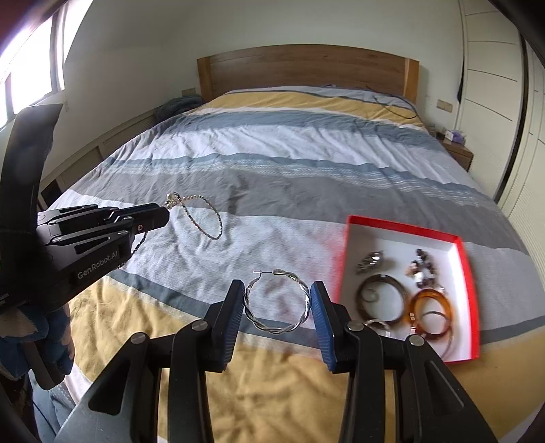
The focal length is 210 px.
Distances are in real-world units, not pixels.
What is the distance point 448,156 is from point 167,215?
1.013 metres

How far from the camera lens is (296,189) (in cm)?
42.9

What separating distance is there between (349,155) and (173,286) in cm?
55.7

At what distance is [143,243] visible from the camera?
33.7cm

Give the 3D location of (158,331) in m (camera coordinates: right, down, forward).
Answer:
(-0.156, 0.129, 0.220)

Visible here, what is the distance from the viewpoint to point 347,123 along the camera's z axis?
851 mm

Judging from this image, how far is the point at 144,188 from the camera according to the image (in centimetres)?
50.0

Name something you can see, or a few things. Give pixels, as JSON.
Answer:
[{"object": "twisted hoop earring", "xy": [278, 303]}]

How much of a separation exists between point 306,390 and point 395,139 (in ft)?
3.049

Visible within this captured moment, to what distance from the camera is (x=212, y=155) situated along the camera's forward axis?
1.951 feet

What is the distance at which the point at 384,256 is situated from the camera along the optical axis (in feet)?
0.946

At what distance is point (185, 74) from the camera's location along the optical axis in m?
1.446

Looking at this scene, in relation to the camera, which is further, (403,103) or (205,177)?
(403,103)

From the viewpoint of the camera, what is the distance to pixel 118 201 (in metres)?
0.464

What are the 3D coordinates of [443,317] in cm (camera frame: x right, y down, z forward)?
(23.0, 11.7, 20.5)

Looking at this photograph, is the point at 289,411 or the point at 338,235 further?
the point at 338,235

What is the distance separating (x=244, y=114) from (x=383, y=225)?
1036 mm
